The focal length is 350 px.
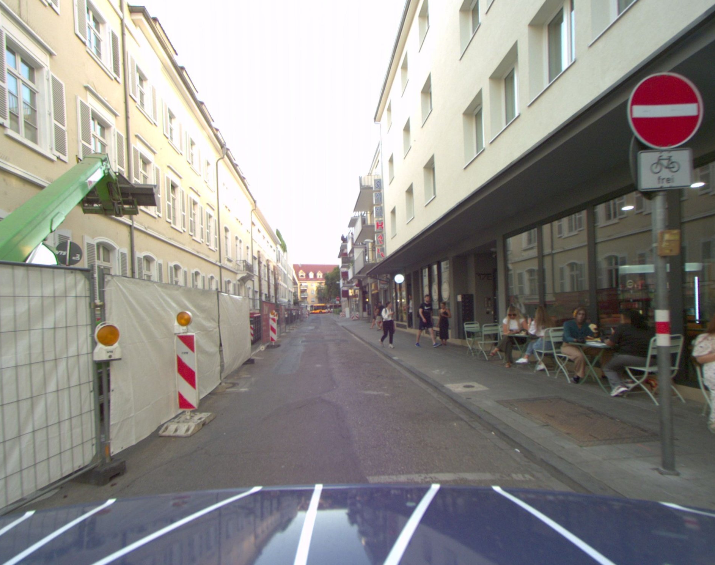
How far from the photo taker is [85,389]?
2804 mm

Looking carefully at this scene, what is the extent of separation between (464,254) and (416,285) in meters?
6.11

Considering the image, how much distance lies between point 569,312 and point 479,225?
317 cm

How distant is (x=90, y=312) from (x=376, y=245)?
26363mm

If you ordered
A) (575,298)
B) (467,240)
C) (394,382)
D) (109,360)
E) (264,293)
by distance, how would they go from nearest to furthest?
(109,360)
(394,382)
(575,298)
(467,240)
(264,293)

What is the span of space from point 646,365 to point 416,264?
12426 millimetres

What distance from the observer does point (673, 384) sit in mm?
4933

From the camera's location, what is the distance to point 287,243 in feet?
255

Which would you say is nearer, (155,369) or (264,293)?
(155,369)

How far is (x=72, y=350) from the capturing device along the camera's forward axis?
2752 millimetres

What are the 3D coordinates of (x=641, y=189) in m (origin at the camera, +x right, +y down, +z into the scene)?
(2.15, -0.70, 2.98)

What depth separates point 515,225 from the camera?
348 inches

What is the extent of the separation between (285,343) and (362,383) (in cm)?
1026

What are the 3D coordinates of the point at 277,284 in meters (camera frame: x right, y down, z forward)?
(-13.25, 0.42, 54.80)

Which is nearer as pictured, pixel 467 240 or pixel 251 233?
pixel 467 240

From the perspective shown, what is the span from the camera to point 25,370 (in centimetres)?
236

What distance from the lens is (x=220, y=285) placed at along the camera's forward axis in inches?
912

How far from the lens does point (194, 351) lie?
468 cm

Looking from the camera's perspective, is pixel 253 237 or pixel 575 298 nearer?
pixel 575 298

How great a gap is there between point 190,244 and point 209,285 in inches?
138

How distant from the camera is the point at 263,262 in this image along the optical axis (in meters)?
43.9

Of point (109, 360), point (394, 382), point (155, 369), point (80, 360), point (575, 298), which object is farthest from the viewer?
point (575, 298)

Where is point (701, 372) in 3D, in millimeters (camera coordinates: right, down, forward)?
(3737, 1014, 4183)
